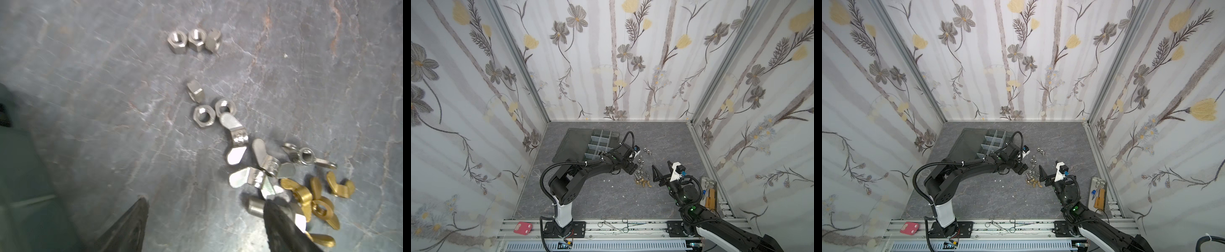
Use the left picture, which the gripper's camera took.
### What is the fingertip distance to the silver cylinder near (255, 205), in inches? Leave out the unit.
2.7

